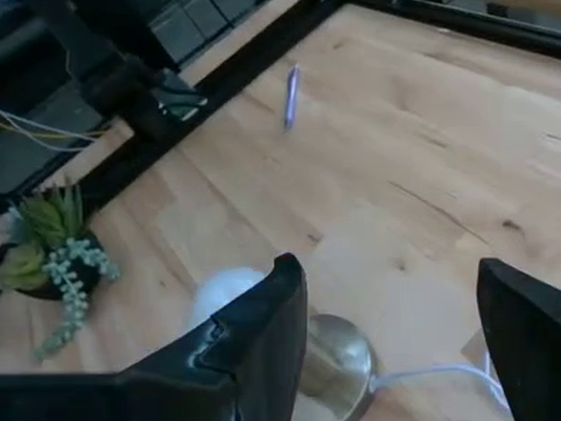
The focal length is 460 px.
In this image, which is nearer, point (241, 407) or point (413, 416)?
point (241, 407)

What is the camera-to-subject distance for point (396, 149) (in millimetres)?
505

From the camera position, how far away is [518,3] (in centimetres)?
55.7

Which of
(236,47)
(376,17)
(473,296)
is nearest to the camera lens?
(473,296)

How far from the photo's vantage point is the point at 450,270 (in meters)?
0.39

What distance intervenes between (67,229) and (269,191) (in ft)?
0.77

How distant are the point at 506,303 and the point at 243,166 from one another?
0.55 metres

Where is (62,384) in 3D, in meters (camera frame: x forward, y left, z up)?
(0.039, 0.017, -0.014)

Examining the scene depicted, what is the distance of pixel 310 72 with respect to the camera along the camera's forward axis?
68.1 cm

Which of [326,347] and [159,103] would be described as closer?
[326,347]

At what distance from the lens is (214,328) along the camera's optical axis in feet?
0.24

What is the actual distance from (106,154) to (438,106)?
0.53 metres

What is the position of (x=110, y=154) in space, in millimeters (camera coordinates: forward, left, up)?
(763, 259, 87)

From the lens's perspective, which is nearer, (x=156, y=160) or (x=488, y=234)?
(x=488, y=234)

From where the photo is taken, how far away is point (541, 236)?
36.4 centimetres

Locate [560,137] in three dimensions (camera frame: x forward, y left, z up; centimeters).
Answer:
(41.0, -26.9, 7.0)

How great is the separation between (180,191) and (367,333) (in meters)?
0.35

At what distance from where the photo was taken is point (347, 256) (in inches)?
17.81

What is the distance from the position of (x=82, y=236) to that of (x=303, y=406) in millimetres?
347

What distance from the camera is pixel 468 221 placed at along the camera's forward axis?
40.7 cm

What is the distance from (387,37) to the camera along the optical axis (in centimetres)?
64.3

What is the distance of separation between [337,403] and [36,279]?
38.4cm

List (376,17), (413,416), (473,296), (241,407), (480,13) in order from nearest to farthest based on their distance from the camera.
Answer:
(241,407), (413,416), (473,296), (480,13), (376,17)
